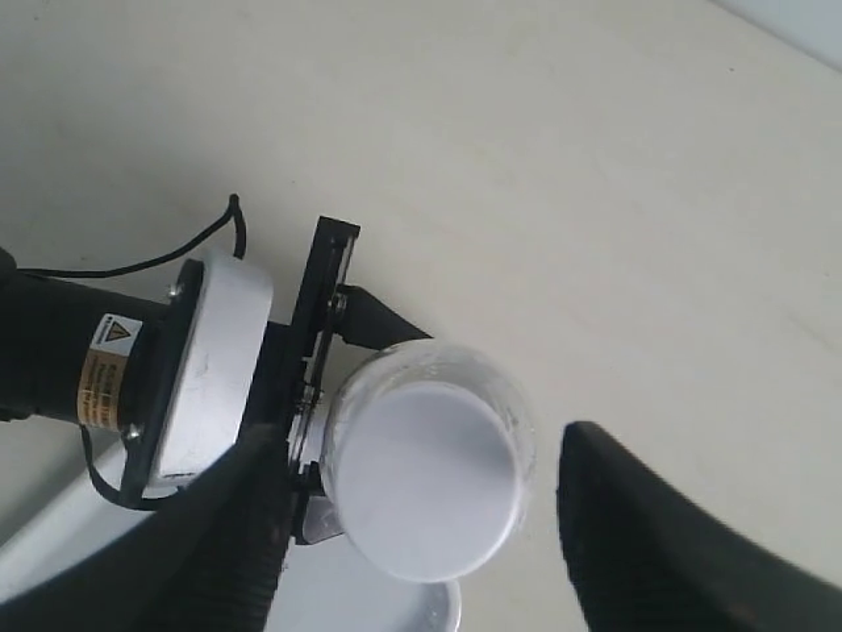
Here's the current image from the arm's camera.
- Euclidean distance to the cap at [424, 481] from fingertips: 5 millimeters
